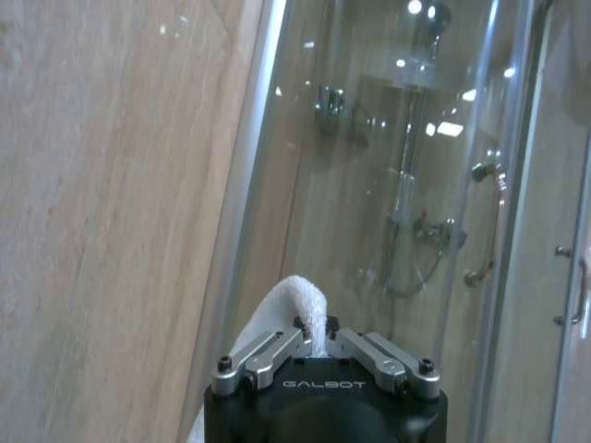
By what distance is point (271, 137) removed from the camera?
52.2cm

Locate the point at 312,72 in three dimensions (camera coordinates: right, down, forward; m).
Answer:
(0.021, -0.199, 0.530)

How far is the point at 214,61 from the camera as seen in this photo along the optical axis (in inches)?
15.76

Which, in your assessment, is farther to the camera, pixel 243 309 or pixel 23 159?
pixel 243 309

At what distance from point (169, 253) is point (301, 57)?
1.109ft

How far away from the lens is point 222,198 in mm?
484

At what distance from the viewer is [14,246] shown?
198mm

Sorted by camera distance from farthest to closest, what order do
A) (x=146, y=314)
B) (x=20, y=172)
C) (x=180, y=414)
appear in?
(x=180, y=414)
(x=146, y=314)
(x=20, y=172)

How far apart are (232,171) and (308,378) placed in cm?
40.6

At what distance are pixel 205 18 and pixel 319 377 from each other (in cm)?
35.6

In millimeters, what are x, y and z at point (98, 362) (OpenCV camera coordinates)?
(-192, 99, 284)

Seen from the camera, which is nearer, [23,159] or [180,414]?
[23,159]

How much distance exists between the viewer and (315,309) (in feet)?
0.542

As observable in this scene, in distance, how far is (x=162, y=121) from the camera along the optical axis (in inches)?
12.54

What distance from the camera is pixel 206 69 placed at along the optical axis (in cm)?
38.4

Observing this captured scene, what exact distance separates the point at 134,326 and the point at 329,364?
0.911 feet

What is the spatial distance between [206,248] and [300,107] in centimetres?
23.9

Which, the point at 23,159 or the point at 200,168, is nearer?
the point at 23,159

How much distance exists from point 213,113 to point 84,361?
0.266 metres

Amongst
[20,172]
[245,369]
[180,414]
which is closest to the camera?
[245,369]

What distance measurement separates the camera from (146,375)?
36.4 cm

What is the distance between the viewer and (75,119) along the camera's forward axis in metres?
0.224

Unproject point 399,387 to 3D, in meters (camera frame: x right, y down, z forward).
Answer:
(0.038, 0.047, 0.116)
